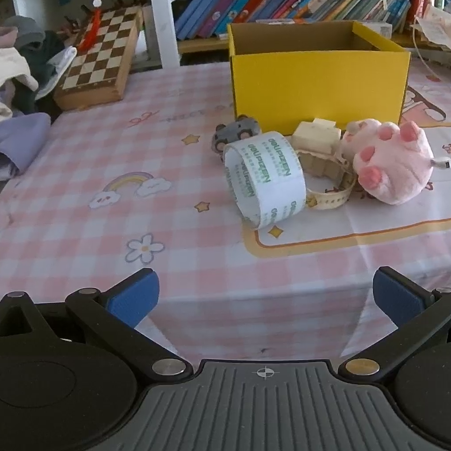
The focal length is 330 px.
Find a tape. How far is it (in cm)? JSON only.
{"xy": [264, 171], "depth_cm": 26.4}
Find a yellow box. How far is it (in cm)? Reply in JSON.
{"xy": [338, 72], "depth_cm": 38.8}
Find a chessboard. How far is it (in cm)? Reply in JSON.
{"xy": [94, 80], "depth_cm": 53.8}
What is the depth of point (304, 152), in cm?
35.2
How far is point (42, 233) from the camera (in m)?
0.31
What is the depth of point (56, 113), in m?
0.54
